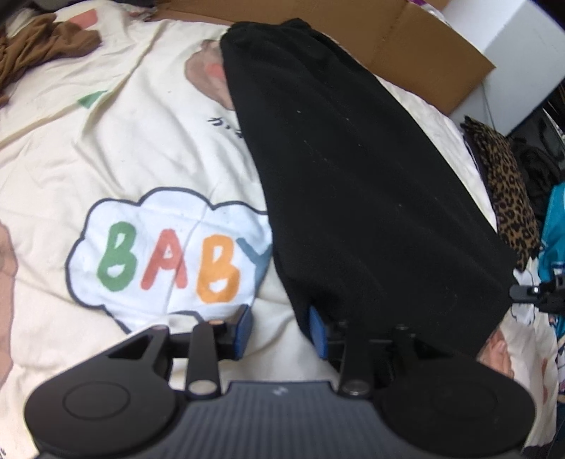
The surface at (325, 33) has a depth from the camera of 37.9 centimetres.
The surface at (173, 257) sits 15.5 centimetres from the camera.
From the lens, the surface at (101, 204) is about 15.0 centimetres away.
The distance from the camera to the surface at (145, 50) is 23.2 centimetres.
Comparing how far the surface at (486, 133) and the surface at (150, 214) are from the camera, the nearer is the surface at (150, 214).
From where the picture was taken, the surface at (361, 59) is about 41.6 centimetres away.
